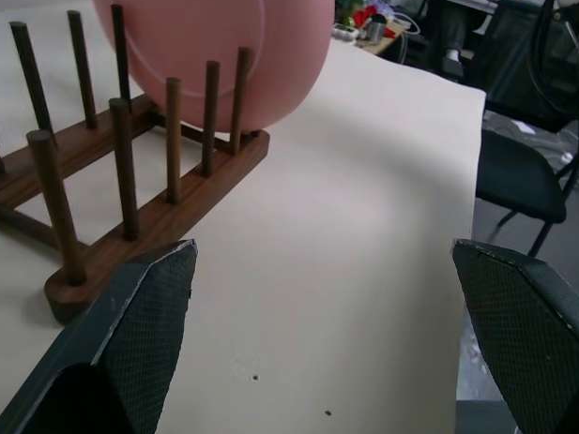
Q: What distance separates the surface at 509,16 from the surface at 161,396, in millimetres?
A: 1489 millimeters.
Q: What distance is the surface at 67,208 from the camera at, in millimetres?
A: 156 millimeters.
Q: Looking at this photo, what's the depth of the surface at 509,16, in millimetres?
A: 1178 millimeters.
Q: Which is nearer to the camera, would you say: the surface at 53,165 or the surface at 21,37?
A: The surface at 53,165.
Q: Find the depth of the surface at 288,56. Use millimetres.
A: 248 millimeters.
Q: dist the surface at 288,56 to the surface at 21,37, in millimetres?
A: 158 millimeters.
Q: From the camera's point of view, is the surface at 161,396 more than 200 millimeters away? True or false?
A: False.
